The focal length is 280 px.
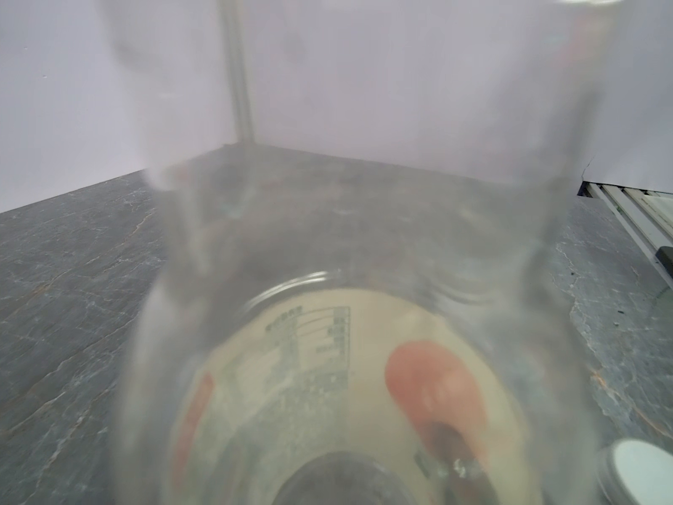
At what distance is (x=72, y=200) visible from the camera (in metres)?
0.385

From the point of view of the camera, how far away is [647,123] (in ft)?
1.379

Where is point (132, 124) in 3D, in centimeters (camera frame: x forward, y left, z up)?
(50.5, 36.1, 21.3)

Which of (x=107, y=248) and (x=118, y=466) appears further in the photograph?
(x=107, y=248)

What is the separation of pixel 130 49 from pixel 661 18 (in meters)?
0.787

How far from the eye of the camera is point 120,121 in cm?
48.5

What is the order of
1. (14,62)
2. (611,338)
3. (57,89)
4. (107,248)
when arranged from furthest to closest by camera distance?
1. (57,89)
2. (14,62)
3. (107,248)
4. (611,338)

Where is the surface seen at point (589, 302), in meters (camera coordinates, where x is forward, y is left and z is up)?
(0.235, -0.213, -0.039)

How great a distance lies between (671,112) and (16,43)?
0.907 metres

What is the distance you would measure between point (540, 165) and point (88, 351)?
60.3cm

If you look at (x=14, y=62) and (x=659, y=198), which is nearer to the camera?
(x=14, y=62)

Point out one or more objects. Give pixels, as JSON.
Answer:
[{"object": "orange-marked label", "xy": [327, 372]}]

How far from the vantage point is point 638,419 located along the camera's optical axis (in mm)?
159

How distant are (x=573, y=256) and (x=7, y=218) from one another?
640 millimetres

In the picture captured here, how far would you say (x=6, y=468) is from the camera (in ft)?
0.458

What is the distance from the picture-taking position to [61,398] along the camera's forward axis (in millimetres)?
167

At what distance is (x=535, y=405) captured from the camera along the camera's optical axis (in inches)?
6.40

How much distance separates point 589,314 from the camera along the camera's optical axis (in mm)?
223
